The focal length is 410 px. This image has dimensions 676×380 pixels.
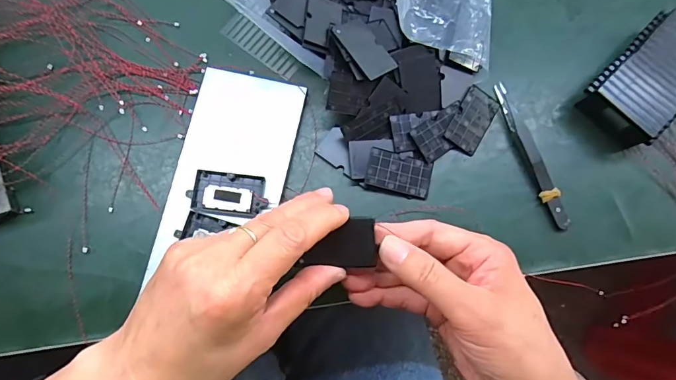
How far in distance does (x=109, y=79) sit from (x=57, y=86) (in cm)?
4.0

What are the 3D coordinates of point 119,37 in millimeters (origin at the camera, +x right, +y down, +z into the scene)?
(-177, -124, 325)

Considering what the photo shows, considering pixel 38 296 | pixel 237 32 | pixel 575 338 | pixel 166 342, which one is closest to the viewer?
pixel 166 342

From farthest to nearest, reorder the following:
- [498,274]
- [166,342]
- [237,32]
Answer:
[237,32] > [498,274] > [166,342]

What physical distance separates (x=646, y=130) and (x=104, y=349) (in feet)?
1.216

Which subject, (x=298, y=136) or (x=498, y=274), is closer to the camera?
(x=498, y=274)

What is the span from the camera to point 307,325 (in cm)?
44.2

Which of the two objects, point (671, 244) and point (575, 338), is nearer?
point (671, 244)

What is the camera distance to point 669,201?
312 mm

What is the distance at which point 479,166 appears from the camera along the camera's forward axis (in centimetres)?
31.5

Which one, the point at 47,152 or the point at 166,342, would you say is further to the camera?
the point at 47,152

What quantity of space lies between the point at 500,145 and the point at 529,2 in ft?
0.421

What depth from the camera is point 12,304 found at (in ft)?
0.928

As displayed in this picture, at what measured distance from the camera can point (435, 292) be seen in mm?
220

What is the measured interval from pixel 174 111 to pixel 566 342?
1.105m

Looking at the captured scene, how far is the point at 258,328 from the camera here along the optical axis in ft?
0.701

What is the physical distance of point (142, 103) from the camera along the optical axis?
31.6 centimetres

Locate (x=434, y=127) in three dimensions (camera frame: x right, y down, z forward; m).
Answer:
(0.073, -0.047, 0.311)

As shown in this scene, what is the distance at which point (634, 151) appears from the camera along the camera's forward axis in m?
0.318

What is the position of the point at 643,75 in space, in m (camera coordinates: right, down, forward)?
(0.221, -0.083, 0.300)

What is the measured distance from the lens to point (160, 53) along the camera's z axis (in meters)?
0.322

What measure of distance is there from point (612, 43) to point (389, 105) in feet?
0.642

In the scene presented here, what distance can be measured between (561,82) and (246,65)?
0.253 meters
